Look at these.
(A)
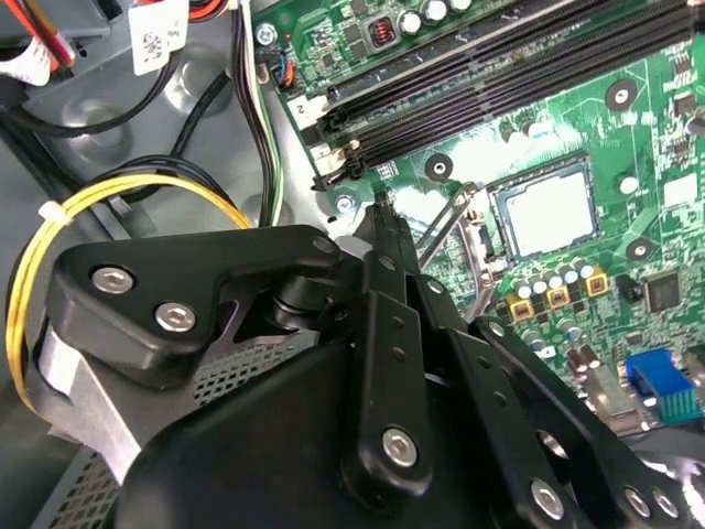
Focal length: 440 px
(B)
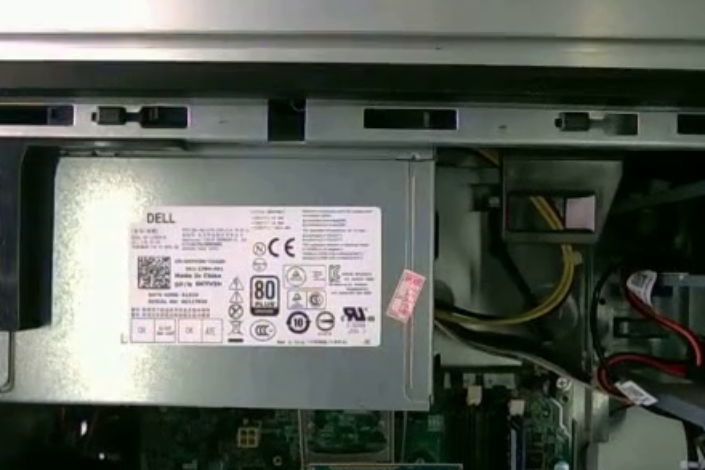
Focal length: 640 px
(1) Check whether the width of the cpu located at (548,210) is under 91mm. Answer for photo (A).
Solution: yes
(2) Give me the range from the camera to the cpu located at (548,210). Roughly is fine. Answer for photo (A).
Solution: Around 190mm.
